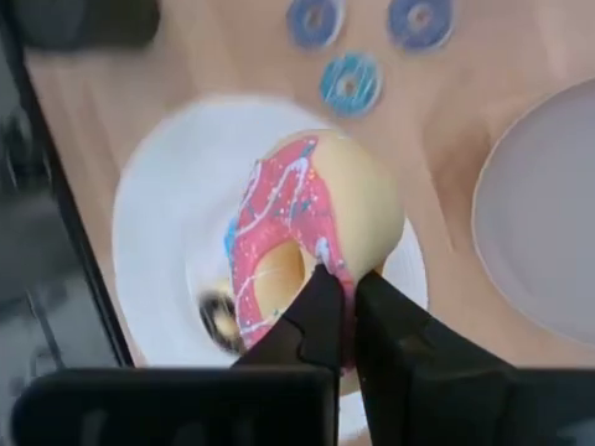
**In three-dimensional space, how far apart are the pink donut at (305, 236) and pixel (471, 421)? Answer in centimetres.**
6.8 centimetres

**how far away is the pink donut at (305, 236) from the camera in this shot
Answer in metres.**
0.106 metres

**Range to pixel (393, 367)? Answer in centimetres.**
6.5 centimetres

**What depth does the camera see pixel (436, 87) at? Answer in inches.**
11.9 inches

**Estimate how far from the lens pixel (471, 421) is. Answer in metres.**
0.043 metres

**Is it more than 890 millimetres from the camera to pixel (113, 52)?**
no

